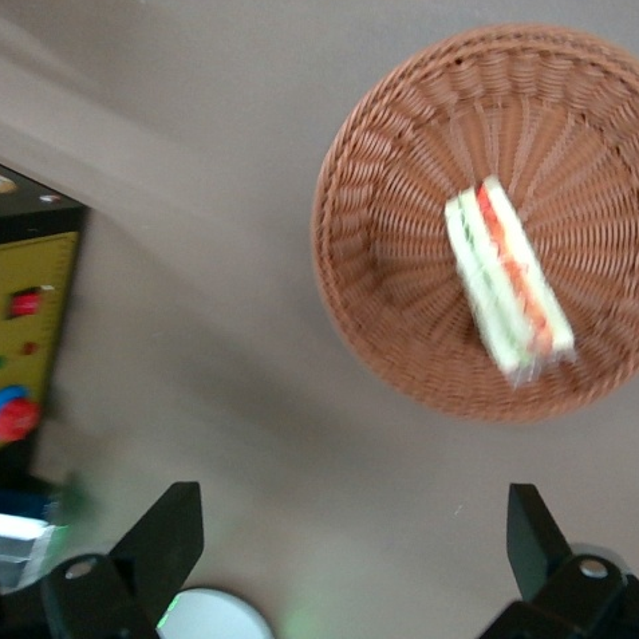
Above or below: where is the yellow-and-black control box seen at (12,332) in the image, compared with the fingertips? above
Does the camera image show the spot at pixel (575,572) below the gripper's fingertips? yes
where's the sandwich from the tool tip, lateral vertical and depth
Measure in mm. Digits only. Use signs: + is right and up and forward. (+88, +38, +198)
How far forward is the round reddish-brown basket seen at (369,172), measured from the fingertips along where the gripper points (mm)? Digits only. 278
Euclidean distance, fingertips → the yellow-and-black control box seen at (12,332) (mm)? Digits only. 433
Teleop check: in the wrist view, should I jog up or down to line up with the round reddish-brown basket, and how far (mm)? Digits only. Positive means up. +130
